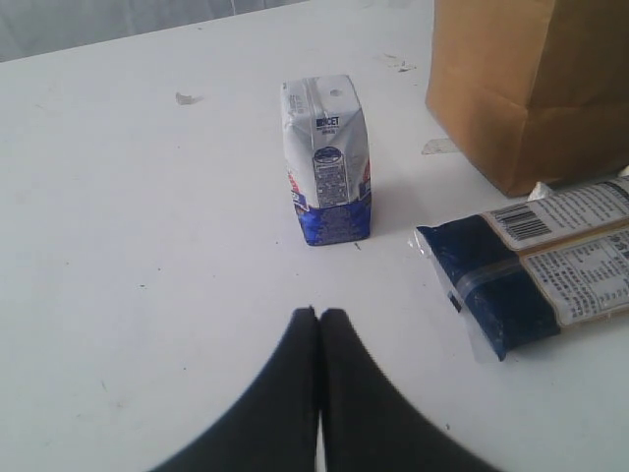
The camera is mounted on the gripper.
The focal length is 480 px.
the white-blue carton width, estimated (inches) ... 2.0
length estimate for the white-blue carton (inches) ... 4.3
